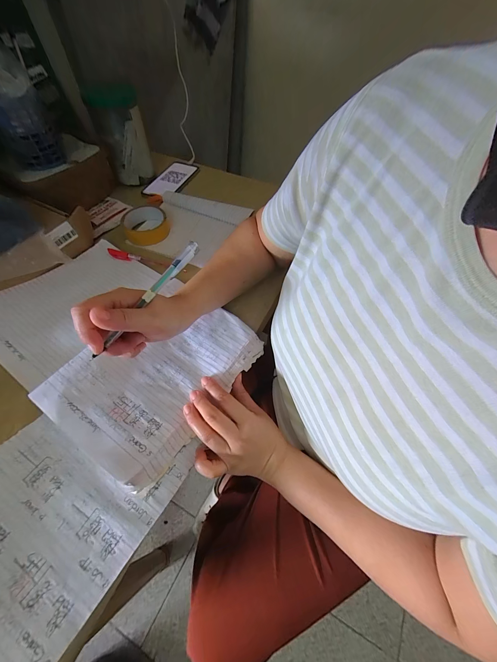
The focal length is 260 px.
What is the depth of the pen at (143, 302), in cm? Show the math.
Edge pixels: (197, 244), (103, 345)
True size across the line of sight ≈ 14.3 cm
Size in the image = sqrt((197 - 103)^2 + (345 - 244)^2) = 138 px
Depth = focal length * true size / size in the image = 260 * 14.3 / 138 = 26.9 cm
